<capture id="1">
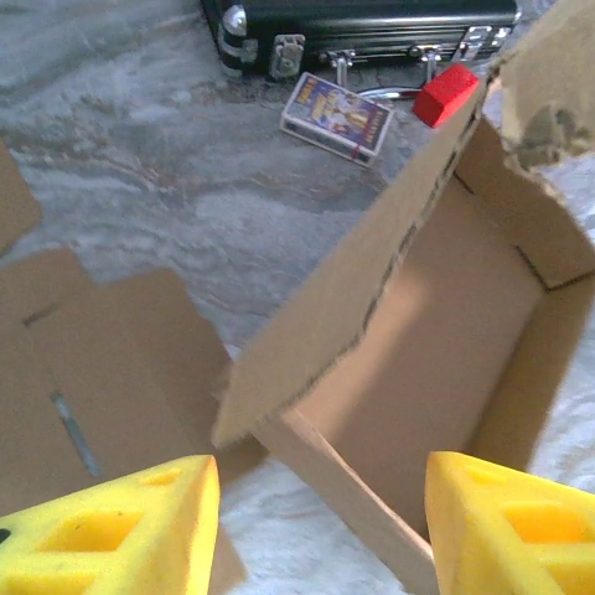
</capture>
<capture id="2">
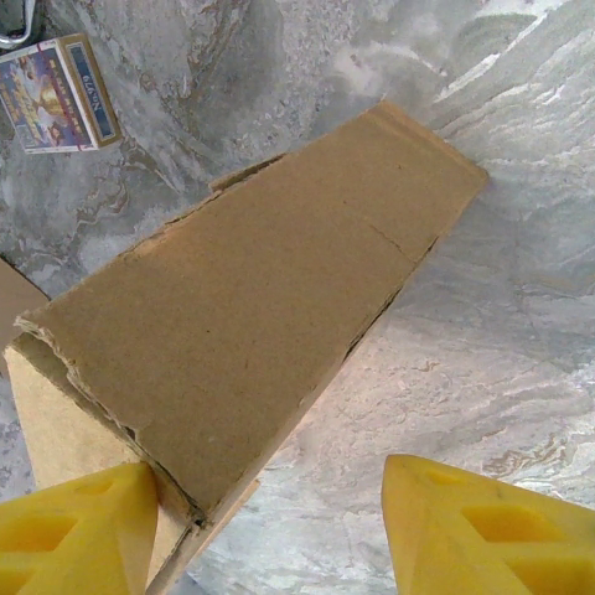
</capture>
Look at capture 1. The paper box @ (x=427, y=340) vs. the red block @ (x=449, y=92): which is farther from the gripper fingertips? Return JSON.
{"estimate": "red block"}
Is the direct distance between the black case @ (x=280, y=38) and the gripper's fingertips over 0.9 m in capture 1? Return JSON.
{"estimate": false}
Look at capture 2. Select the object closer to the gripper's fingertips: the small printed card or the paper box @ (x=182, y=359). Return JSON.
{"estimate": "paper box"}
